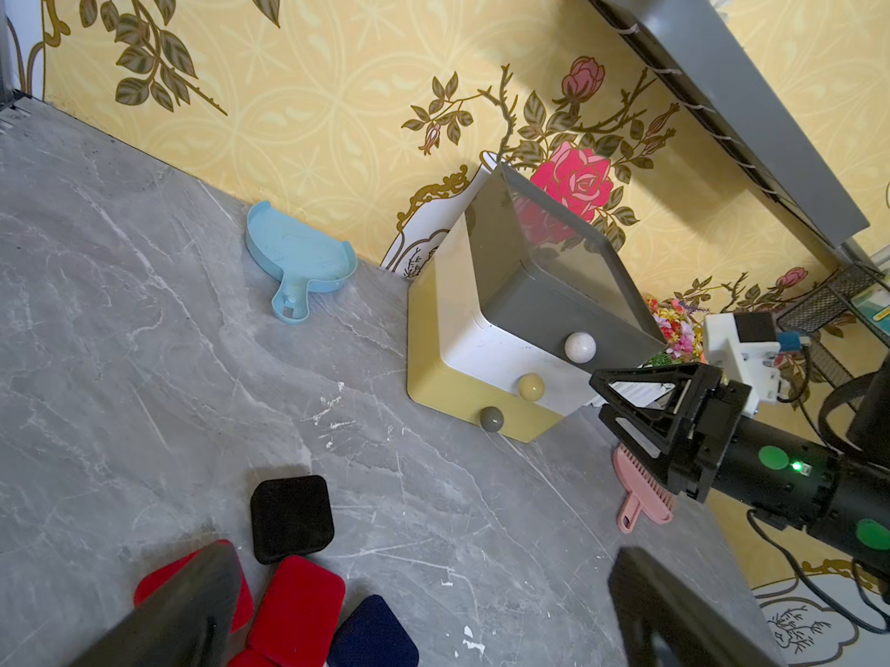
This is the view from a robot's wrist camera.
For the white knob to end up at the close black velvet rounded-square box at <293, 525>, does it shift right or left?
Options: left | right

left

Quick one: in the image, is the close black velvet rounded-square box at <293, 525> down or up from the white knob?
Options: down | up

down

